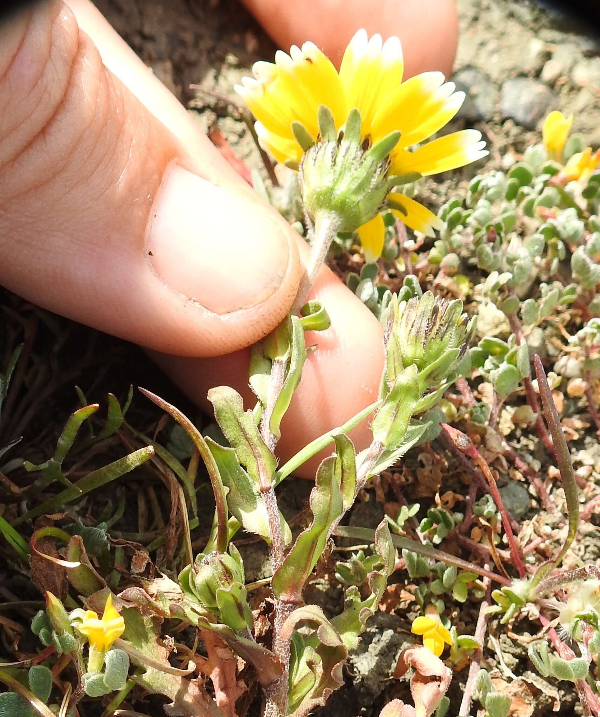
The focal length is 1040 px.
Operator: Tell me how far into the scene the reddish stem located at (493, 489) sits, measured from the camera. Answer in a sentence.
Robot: Its depth is about 118 millimetres.
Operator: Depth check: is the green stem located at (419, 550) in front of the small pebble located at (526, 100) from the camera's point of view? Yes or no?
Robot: Yes.
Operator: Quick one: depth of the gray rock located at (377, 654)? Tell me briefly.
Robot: Looks like 113 millimetres.
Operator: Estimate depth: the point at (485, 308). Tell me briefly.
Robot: Depth: 137 millimetres.
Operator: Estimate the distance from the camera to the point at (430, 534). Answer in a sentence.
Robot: I'd say 122 millimetres.
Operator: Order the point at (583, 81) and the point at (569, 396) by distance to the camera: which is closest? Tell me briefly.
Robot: Should be the point at (569, 396).
